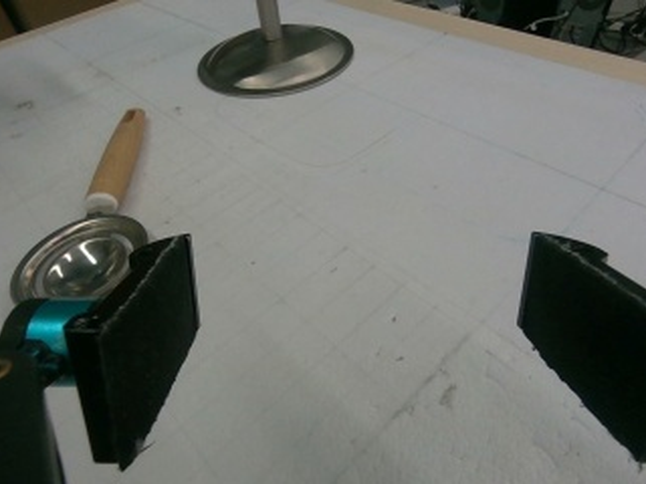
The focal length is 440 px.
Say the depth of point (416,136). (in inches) 12 inches
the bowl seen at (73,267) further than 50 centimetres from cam Nope
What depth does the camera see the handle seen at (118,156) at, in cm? 29 centimetres
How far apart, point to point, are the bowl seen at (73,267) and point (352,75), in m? 0.26 metres
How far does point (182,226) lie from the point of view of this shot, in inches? 10 inches
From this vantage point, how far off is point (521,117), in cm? 31 centimetres
